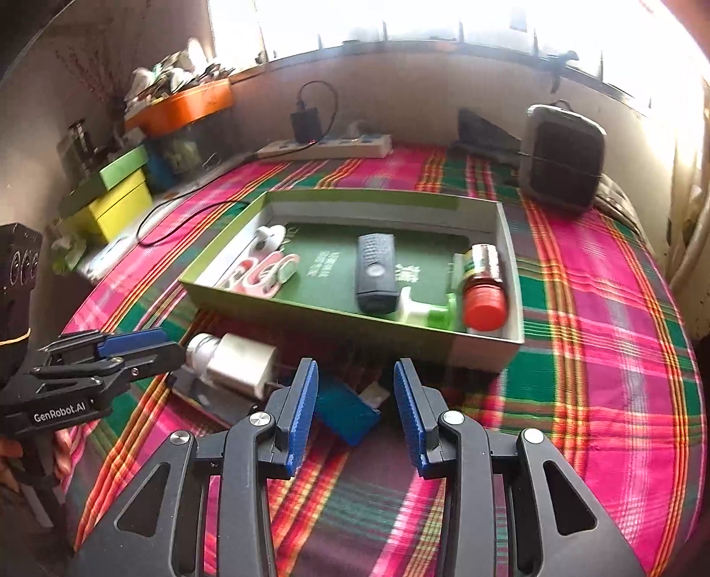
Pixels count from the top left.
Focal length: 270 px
- Point [238, 149] vs point [343, 245]: is the first one nearer the camera?
A) No
B) Yes
- A) No
- Estimate the distance between the camera and point [314, 331].
A) 4 inches
B) 7 inches
- B) 7 inches
- Distance from camera to point [566, 431] minus distance to point [187, 448]: what is it? Round it.
- 2 inches
- Which has the lower depth value, point [517, 359] or point [246, 79]?
A) point [517, 359]
B) point [246, 79]
- A) point [517, 359]
- Let me check the distance from point [187, 448] to point [238, 149].
A) 62 inches
B) 29 inches
- B) 29 inches
